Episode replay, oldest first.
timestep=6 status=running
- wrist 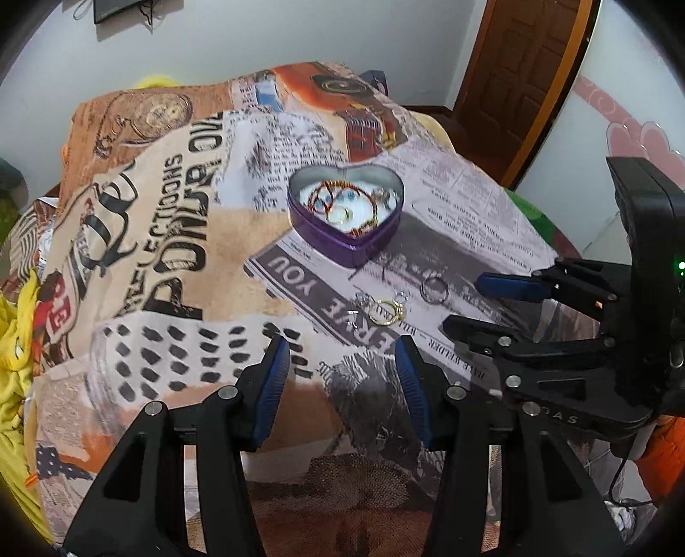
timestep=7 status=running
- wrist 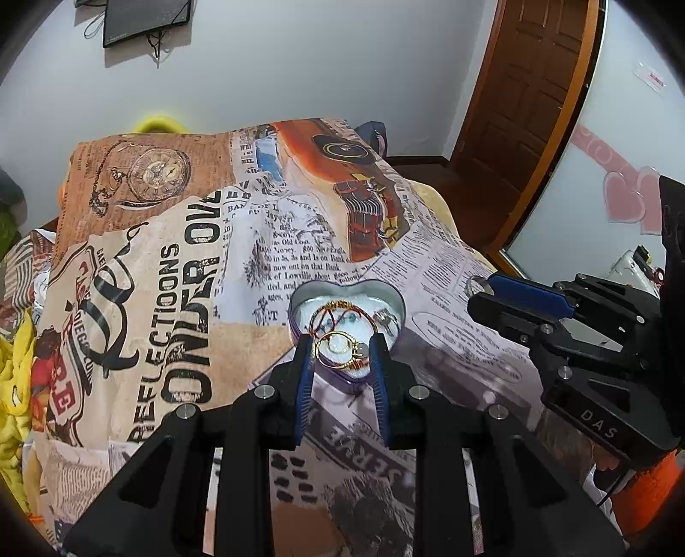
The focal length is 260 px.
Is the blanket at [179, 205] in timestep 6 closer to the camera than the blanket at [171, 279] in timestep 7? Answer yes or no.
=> Yes
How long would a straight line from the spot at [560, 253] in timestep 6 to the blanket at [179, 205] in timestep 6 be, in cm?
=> Approx. 41.0 cm
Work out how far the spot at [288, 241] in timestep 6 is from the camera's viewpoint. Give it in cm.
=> Approx. 21.3 cm
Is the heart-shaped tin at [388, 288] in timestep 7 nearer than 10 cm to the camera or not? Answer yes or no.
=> No
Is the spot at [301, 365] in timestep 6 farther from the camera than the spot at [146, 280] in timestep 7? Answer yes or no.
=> No
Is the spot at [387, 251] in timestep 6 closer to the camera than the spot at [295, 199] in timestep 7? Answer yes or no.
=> Yes
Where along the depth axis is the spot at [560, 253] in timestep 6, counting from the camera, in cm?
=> Approx. 24.0 cm
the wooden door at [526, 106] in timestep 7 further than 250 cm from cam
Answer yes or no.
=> No
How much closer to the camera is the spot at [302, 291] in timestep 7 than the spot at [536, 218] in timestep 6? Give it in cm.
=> 4.9 cm
